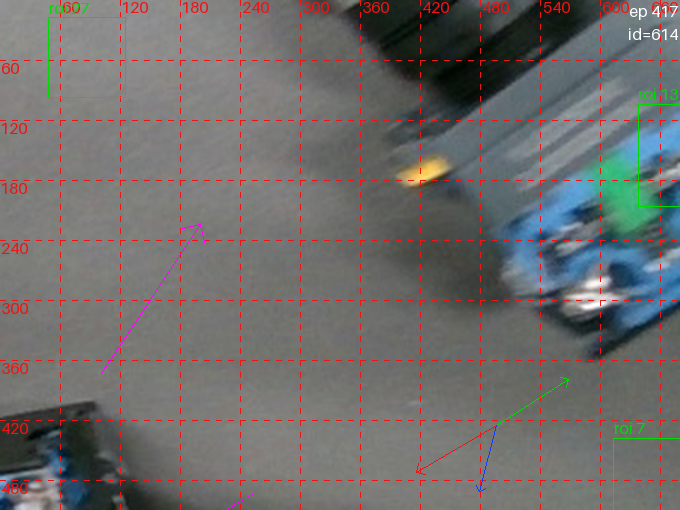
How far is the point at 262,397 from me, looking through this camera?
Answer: 17.1 cm
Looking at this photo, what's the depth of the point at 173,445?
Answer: 17.4 cm
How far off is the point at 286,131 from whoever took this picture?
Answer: 16.0 cm
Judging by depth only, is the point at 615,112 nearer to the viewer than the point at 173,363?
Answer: yes
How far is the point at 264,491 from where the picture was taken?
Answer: 17.6 cm
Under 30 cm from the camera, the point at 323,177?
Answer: yes
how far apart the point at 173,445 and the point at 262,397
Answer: 2.0 cm
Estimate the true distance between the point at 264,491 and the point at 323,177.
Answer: 6.1 cm
